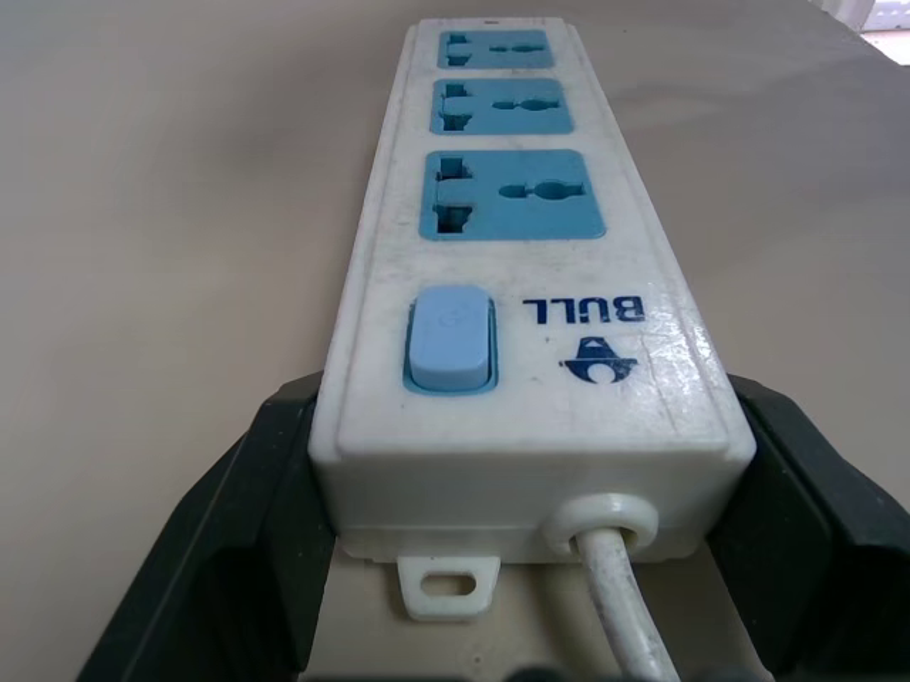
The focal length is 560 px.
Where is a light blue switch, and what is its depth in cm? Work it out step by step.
Location: (450, 323)
Endpoints: (410, 338), (489, 338)
Size in the image = 489 − 410 = 79 px
True size ≈ 1.1 cm
Depth = focal length × true size / size in the image = 560 × 1.1 / 79 = 7.8 cm
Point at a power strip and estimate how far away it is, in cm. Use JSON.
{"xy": [526, 394], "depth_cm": 7.4}
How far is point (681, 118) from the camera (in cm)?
20.3
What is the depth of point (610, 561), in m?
0.07
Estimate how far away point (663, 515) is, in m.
0.08
